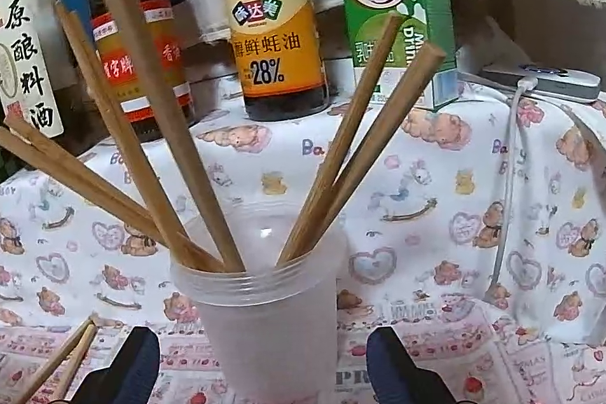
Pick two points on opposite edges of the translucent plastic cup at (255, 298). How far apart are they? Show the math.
Real size ≈ 12.5 cm
Opposite edges: (246, 396), (264, 203)
Size in pixels = sqrt((264 - 246)^2 + (396 - 203)^2) = 194 px
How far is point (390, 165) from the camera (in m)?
0.24
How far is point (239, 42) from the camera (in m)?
0.23
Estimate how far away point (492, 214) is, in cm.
25.0
